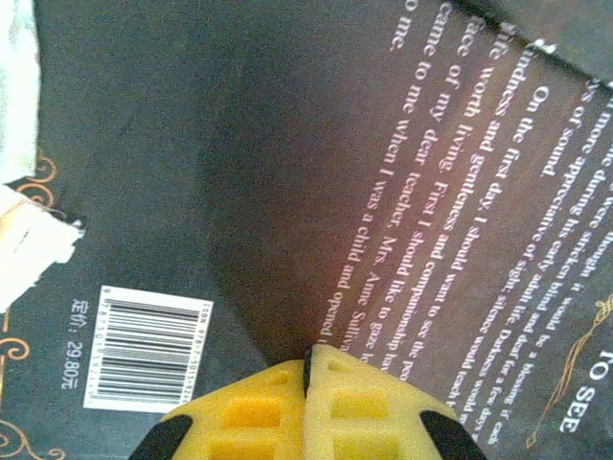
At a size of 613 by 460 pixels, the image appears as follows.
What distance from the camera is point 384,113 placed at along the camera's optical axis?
8.4 cm

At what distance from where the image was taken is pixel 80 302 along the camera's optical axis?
0.086 m

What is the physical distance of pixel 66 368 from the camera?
9.0 centimetres

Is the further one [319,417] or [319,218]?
[319,218]

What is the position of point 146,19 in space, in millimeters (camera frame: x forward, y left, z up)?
(72, 30, 41)

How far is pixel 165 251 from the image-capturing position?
8.6 centimetres

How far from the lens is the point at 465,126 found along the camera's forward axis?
0.087m

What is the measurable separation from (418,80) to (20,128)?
8.3 cm

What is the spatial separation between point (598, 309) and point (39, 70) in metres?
0.150

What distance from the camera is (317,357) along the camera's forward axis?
0.285 ft

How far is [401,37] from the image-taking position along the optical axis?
0.262ft

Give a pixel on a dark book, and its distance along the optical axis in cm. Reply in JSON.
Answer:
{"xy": [288, 192], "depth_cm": 8.6}

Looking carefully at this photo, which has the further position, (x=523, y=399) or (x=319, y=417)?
(x=523, y=399)

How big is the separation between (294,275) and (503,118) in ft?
0.203

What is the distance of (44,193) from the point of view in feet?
0.256

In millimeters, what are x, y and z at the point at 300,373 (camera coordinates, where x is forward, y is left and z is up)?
(80, 0, -30)

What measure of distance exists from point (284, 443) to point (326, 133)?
6.0 centimetres
